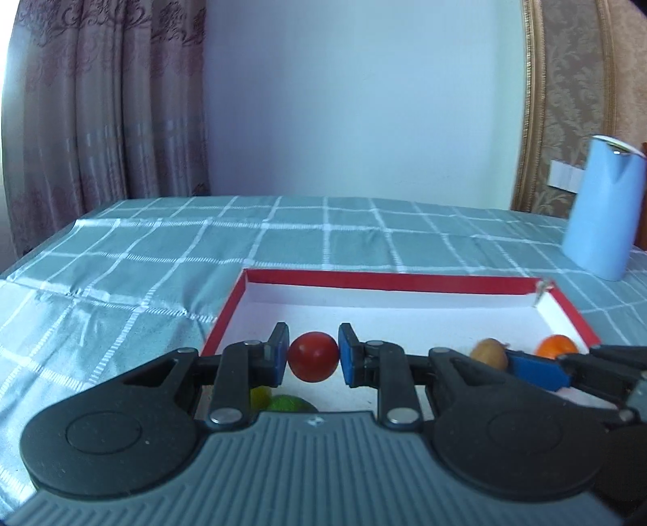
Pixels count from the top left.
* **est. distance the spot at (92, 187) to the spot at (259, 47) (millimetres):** 790
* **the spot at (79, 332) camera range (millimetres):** 213
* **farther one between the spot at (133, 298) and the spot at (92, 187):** spot at (92, 187)
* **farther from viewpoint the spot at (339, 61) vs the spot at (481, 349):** spot at (339, 61)
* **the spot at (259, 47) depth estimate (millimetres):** 947
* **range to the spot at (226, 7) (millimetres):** 881
